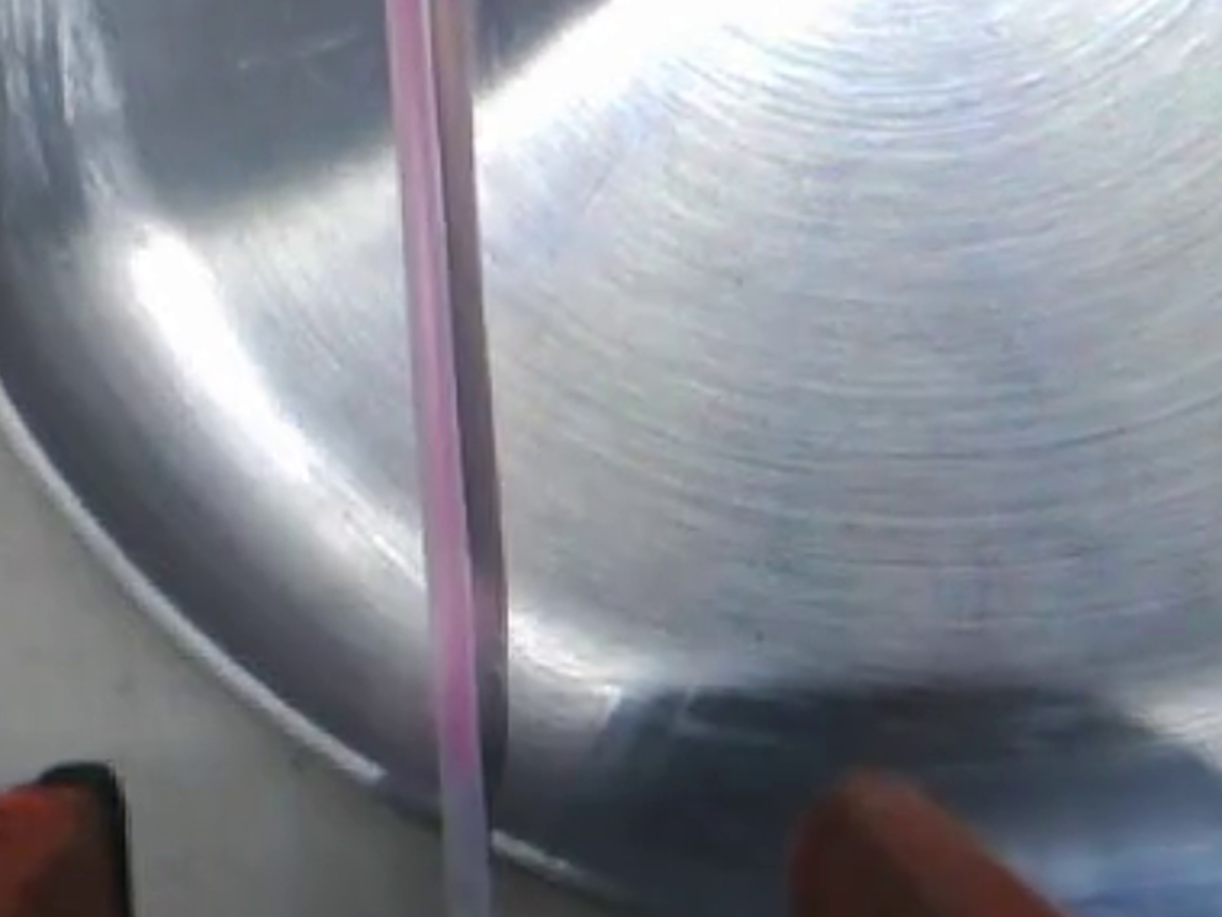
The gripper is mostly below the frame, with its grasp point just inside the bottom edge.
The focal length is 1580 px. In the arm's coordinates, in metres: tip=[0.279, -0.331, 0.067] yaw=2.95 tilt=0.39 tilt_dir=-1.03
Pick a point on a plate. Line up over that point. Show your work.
Plate: at (992, 178)
Going straight down, the gripper lands at: (634, 683)
Gap right in the picture ~ 0.039 m
Gap up in the picture ~ 0.058 m
Picture right, in the arm's axes = (cos(yaw), sin(yaw)) = (cos(2.95), sin(2.95)) = (-0.982, 0.190)
Picture up, in the arm's axes = (-sin(yaw), cos(yaw)) = (-0.190, -0.982)
Move = gap right * picture right + gap up * picture up = 0.039 * (-0.982, 0.190) + 0.058 * (-0.190, -0.982) = (-0.049, -0.050) m
Target = tip + move = (0.279, -0.331) + (-0.049, -0.050) = (0.230, -0.381) m
Distance to move = sqrt((-0.049)**2 + (-0.050)**2) = 0.070 m
Lined up to begin with (within 0.02 m)? 0.070 >= 0.02, so no
